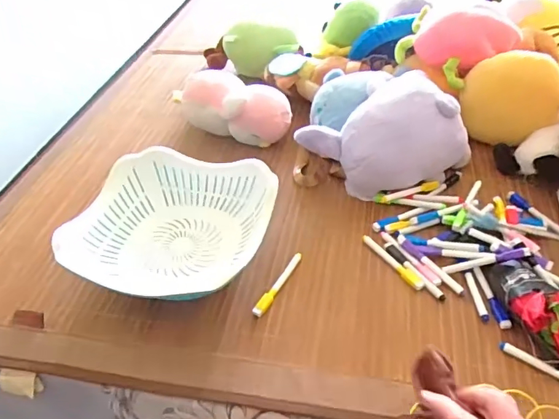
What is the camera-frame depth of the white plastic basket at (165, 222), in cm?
67.6
